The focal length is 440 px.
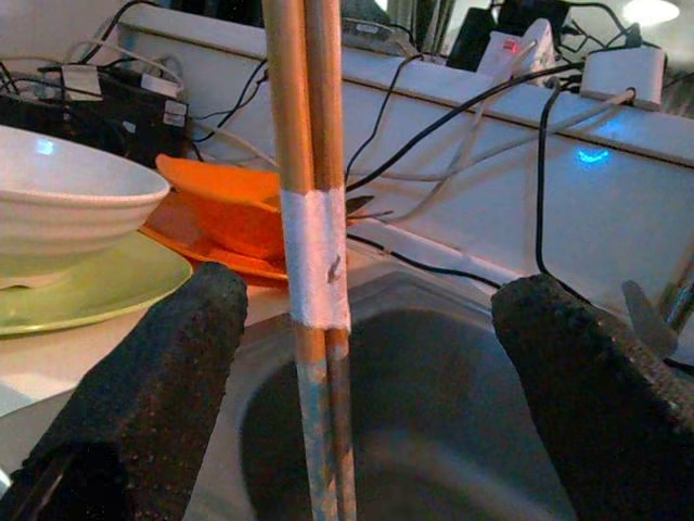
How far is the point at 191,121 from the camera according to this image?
696 mm

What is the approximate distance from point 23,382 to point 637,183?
0.515 metres

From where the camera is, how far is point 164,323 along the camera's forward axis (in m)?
0.073

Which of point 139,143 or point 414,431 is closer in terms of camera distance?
point 414,431

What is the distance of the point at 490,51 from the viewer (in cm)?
53.4

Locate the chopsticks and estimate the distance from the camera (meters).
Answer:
(309,250), 0.084 meters

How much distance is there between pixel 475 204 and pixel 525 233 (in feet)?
0.215

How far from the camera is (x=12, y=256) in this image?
8.35 inches

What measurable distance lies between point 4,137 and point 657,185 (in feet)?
1.816

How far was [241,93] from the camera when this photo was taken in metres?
0.656

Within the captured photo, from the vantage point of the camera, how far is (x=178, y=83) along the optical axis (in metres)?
0.699

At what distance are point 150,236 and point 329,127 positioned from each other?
12.43 inches

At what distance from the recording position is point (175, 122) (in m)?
0.659

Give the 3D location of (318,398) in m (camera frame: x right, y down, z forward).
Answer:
(-0.006, 0.032, 0.099)

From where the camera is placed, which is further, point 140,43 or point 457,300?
point 140,43

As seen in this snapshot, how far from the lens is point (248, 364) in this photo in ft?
0.795

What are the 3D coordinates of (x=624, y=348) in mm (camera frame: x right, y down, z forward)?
(44, 14, 68)
